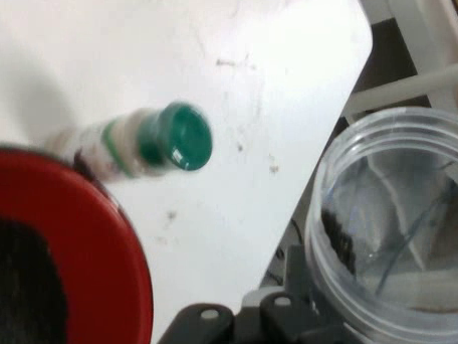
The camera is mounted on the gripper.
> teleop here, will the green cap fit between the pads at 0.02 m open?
no
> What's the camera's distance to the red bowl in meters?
about 0.308 m
